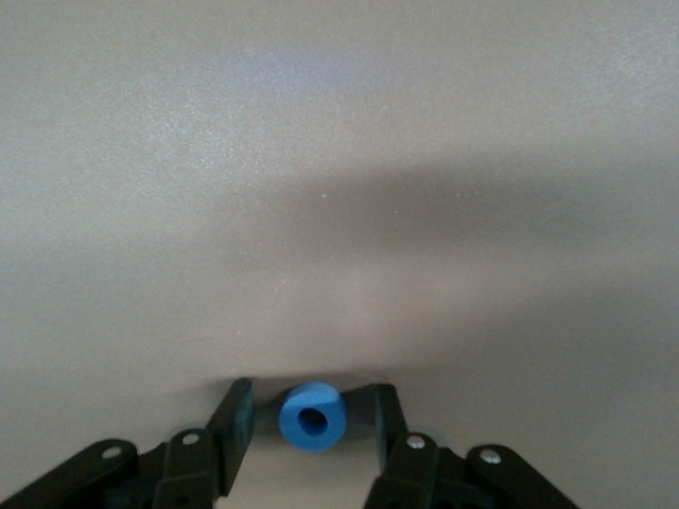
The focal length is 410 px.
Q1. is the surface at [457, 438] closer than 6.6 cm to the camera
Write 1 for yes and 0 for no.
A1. 0

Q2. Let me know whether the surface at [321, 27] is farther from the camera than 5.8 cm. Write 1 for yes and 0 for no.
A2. 1

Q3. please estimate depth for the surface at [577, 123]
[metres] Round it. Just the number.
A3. 0.13

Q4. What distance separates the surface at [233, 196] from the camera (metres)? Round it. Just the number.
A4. 0.14

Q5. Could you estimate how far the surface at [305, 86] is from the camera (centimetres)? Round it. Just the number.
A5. 14

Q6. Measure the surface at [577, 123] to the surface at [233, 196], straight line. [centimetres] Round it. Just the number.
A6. 12

